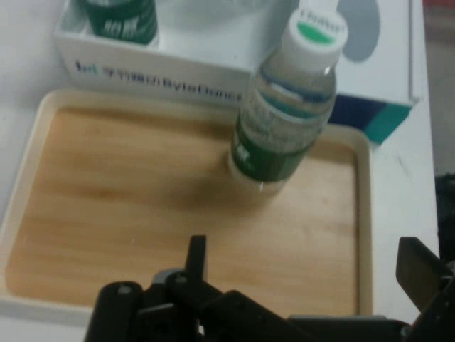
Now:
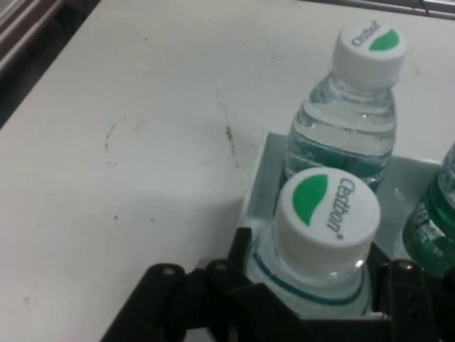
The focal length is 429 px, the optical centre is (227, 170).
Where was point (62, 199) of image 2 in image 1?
out of view
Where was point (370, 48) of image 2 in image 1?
out of view
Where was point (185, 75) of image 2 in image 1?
out of view
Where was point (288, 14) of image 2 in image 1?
out of view
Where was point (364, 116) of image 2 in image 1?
out of view
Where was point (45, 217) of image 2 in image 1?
out of view
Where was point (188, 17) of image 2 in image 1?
out of view
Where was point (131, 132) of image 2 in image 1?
out of view
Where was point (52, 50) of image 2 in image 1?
out of view
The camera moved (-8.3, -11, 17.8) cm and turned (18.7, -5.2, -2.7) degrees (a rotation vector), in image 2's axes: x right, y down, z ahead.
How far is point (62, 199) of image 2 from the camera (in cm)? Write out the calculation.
Match in image 1: out of view, so can't triangulate
Estimated depth ≈ 37.1 cm
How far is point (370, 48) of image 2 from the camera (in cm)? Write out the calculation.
Match in image 1: out of view, so can't triangulate
Estimated depth ≈ 19.3 cm
